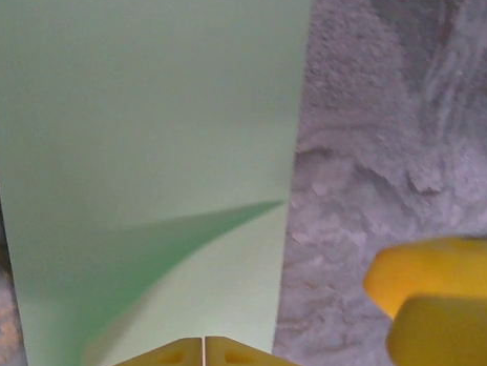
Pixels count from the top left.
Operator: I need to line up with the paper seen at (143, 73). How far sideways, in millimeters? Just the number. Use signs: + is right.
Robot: -16
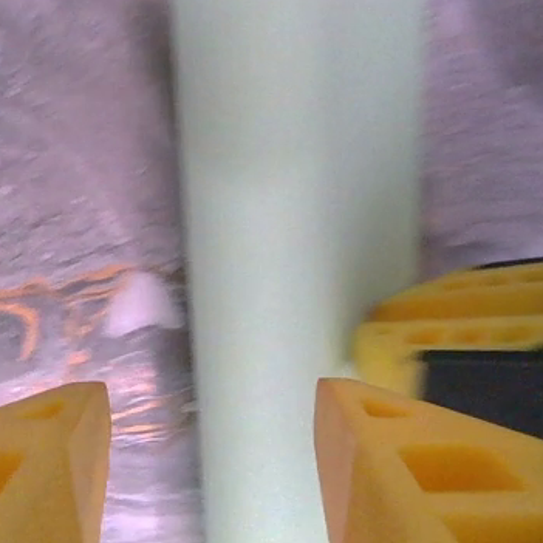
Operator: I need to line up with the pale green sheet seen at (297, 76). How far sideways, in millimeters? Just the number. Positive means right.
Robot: 24
